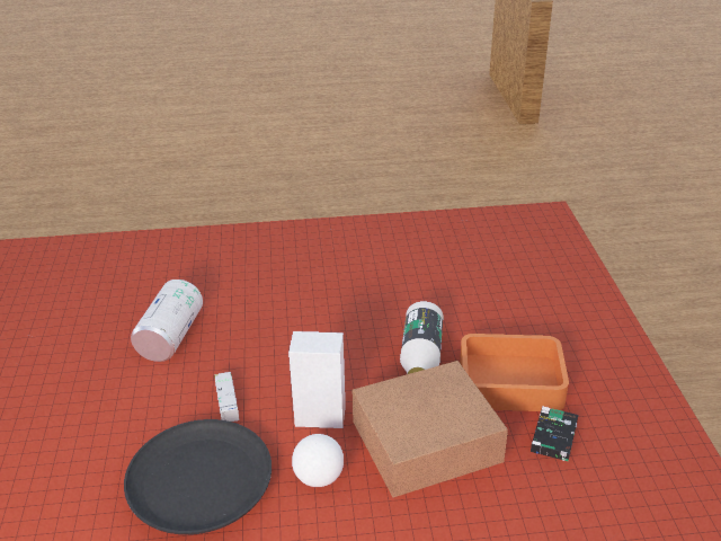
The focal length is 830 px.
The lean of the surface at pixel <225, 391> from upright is 90°.
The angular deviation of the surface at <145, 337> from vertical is 0°.
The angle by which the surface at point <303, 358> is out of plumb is 1°.
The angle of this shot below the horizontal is 35°.
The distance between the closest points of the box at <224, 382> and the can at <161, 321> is 3 inches.
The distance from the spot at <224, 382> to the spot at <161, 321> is 5 inches.
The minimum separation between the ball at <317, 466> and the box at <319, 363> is 2 inches.
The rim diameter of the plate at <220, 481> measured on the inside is 7 inches.
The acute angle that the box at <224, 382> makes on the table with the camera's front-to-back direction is 14°.
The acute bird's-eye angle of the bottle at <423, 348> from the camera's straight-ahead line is 8°.
